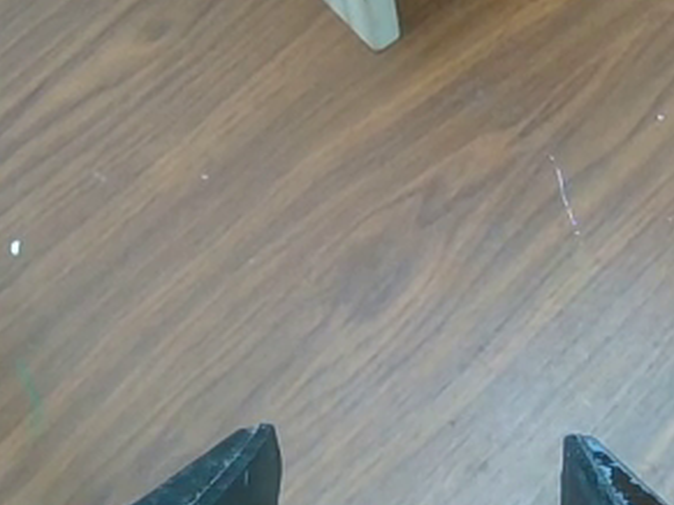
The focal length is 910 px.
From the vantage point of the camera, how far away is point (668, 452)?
0.33m

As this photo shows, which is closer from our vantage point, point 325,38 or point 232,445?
point 232,445

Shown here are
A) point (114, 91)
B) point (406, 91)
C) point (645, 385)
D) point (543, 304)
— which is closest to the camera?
point (645, 385)

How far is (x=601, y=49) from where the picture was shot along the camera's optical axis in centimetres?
40.8

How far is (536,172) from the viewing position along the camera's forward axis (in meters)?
0.39

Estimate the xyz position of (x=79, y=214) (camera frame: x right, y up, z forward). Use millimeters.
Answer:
(-112, 16, 421)

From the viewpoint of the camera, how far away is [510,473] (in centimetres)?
33.8

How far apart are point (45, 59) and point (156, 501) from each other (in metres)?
0.39

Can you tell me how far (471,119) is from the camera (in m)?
0.41

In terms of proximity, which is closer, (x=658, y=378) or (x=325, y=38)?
(x=658, y=378)

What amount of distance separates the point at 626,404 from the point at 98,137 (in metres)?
0.27

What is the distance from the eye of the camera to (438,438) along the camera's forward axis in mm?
349

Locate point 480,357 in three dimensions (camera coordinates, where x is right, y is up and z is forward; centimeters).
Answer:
(5.8, -4.3, 35.9)

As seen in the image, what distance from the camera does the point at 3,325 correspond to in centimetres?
40.4

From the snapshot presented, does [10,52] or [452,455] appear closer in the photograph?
[452,455]

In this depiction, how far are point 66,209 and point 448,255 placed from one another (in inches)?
6.80

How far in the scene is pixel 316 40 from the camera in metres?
0.44

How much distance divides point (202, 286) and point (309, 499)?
0.10m

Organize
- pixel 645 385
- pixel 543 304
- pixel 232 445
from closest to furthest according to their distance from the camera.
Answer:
pixel 232 445, pixel 645 385, pixel 543 304

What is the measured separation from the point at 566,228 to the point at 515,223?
2.2 cm

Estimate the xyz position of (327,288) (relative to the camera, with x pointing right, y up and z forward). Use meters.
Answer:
(-0.003, -0.015, 0.384)

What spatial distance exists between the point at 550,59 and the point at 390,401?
17.5cm

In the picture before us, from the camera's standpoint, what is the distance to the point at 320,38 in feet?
1.44
